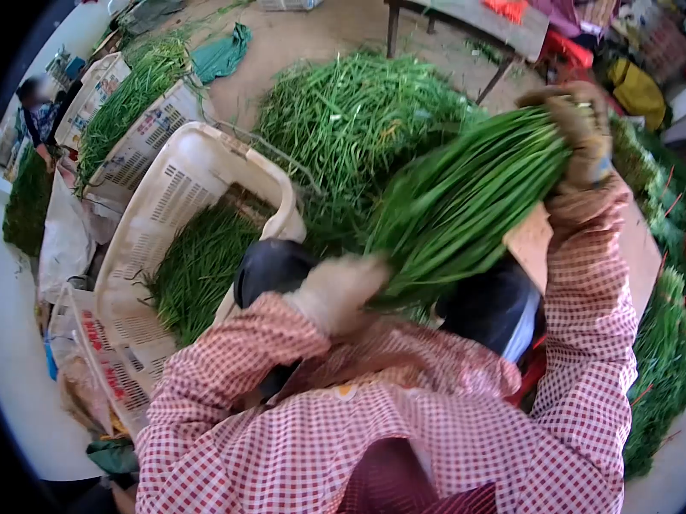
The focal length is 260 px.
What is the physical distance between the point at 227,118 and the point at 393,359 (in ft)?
3.746

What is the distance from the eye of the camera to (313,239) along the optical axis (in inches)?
32.13

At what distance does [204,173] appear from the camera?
0.795 meters

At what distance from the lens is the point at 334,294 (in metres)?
0.310

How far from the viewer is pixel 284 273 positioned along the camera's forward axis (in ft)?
1.326

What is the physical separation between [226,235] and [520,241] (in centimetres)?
87.4

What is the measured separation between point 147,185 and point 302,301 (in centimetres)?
67.9

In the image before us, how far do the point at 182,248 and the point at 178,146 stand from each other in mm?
353

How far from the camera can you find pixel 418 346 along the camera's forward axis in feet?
1.331

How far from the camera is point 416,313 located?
794 millimetres

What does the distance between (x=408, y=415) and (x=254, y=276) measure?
294 millimetres

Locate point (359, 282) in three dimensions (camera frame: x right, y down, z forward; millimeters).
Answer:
(20, 30, 317)

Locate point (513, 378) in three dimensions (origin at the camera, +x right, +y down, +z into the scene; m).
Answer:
(0.263, 0.197, 0.320)

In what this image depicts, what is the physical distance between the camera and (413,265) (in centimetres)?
29.9

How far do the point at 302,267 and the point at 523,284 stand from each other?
1.202 feet

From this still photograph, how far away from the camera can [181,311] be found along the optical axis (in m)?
0.767

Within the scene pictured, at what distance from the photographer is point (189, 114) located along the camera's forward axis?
0.785 metres

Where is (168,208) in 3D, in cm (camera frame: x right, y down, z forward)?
(-58.7, -15.5, 72.4)
